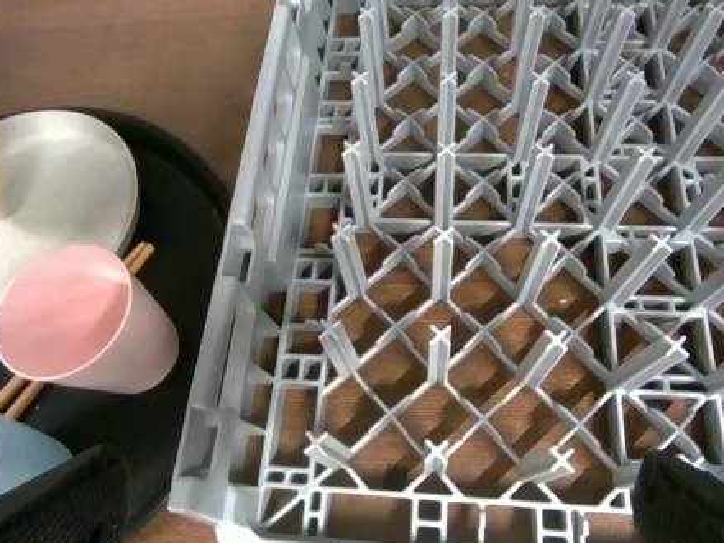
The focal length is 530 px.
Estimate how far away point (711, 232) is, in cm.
34.4
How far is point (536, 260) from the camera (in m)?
0.279
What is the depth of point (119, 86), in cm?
46.5
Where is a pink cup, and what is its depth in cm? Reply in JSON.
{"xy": [84, 333], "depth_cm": 31.8}
